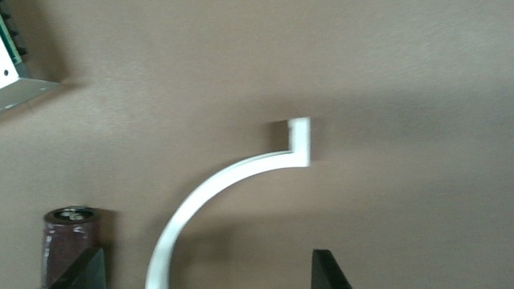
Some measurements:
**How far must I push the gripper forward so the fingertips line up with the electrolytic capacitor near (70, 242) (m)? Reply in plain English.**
Close to 0.027 m.

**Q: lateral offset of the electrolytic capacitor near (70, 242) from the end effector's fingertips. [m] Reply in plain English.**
Something like 0.076 m to the left.

